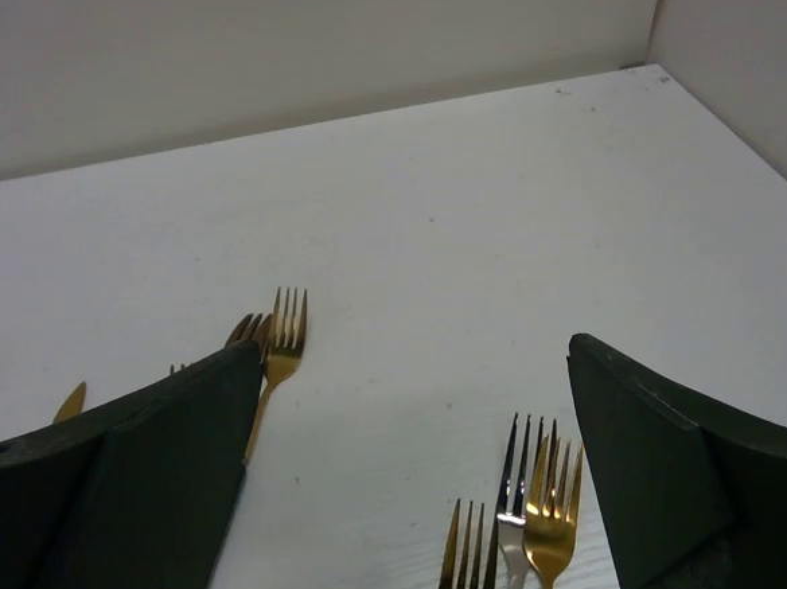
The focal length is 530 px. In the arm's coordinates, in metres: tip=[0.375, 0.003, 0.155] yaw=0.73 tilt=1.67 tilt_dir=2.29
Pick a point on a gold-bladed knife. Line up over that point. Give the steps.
Gold-bladed knife: at (76, 402)
Going straight down, the gripper lands at: (452, 530)
Error right in the picture ≈ -0.218 m
Error up in the picture ≈ 0.077 m
Picture right, in the arm's axes = (cos(yaw), sin(yaw)) = (cos(0.73), sin(0.73)) = (0.745, 0.667)
Picture up, in the arm's axes = (-sin(yaw), cos(yaw)) = (-0.667, 0.745)
Move = error right × picture right + error up × picture up = -0.218 × (0.745, 0.667) + 0.077 × (-0.667, 0.745) = (-0.214, -0.088) m
Goal = tip + move = (0.375, 0.003) + (-0.214, -0.088) = (0.161, -0.085) m
Distance to move = √((-0.214)² + (-0.088)²) = 0.231 m
Lined up before the move (within 0.02 m)? 0.231 ≥ 0.02, so no
